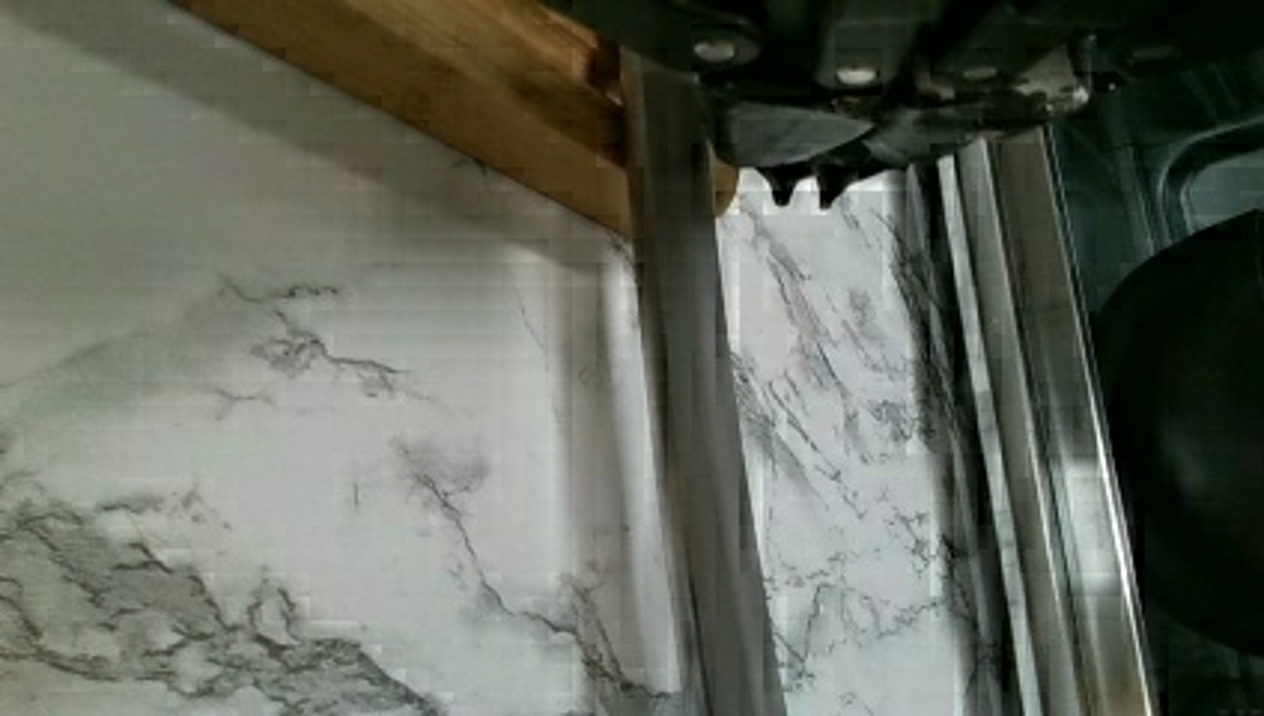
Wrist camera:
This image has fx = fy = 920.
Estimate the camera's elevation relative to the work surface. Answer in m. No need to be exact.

roughly 0.13 meters

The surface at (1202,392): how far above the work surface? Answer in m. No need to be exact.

roughly 0.08 meters

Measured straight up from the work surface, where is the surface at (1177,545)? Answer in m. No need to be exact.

roughly 0.06 meters

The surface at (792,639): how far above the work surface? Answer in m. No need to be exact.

roughly 0.00 meters

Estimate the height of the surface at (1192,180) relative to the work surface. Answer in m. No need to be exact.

roughly 0.06 meters

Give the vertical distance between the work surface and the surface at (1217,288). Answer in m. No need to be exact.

roughly 0.09 meters

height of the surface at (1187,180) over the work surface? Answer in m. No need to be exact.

roughly 0.06 meters

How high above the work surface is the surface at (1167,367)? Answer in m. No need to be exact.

roughly 0.07 meters

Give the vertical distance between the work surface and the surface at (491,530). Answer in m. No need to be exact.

roughly 0.00 meters

